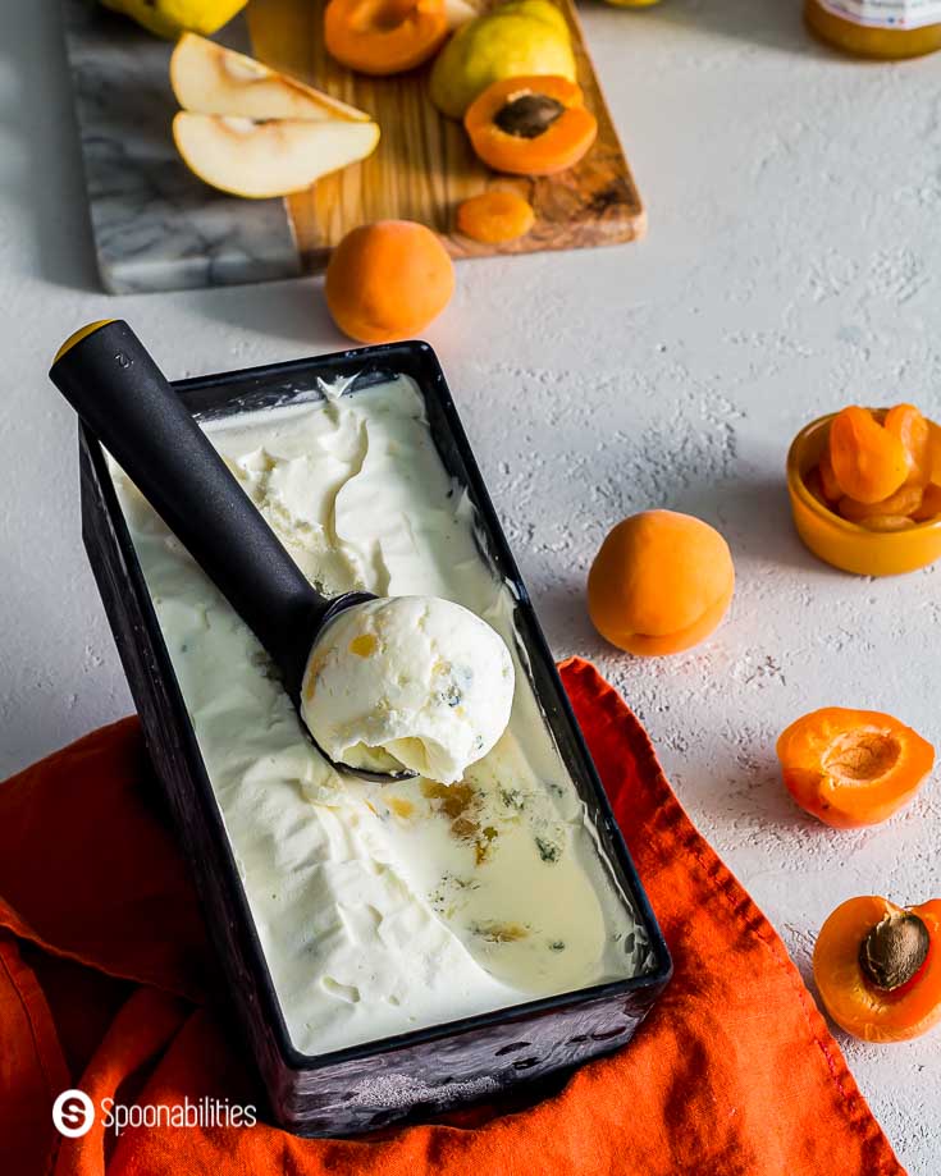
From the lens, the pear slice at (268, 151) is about 102 centimeters away.
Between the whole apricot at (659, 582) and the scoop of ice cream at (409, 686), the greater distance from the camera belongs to the whole apricot.
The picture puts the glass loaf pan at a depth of 68 centimeters.
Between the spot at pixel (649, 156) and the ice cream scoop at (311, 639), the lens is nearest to the ice cream scoop at (311, 639).
